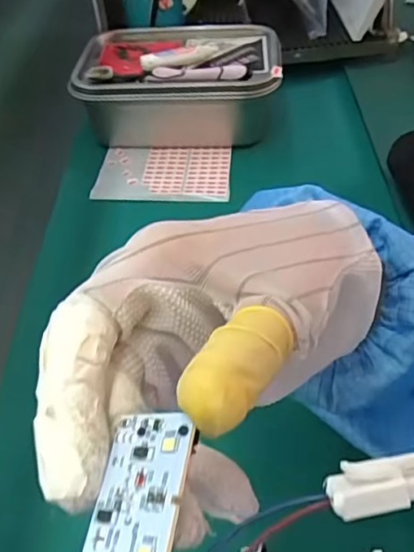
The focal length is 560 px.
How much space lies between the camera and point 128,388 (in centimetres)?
16.4

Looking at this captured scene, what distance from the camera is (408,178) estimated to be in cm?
51.2

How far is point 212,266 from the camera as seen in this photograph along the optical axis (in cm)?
17.3

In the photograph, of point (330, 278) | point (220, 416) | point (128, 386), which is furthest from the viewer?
point (330, 278)

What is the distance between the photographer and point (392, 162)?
55.7 centimetres

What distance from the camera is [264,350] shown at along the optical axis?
0.150 metres

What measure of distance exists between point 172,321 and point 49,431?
0.049m

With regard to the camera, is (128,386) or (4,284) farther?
(4,284)

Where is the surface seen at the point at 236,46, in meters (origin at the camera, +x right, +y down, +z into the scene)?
(0.036, -0.280, 0.673)

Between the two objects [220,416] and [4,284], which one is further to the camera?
[4,284]

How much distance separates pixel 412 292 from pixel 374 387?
0.158 ft

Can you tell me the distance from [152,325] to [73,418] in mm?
43

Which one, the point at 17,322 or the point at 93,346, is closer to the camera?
the point at 93,346

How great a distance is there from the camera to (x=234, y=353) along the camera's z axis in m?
0.146

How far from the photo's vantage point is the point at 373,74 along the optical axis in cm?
75.2

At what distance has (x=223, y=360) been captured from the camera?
0.467 ft

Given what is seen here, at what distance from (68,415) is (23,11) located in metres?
1.123

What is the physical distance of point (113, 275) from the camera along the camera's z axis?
0.165m

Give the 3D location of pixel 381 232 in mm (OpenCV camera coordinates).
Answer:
(83, -20, 266)

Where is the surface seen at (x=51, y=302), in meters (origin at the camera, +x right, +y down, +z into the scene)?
(-0.154, 0.026, 0.557)

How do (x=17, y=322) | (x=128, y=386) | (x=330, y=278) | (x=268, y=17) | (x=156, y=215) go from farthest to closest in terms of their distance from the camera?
1. (x=268, y=17)
2. (x=156, y=215)
3. (x=17, y=322)
4. (x=330, y=278)
5. (x=128, y=386)

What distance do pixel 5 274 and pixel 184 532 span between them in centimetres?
47.7

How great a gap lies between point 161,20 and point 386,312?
2.012 ft
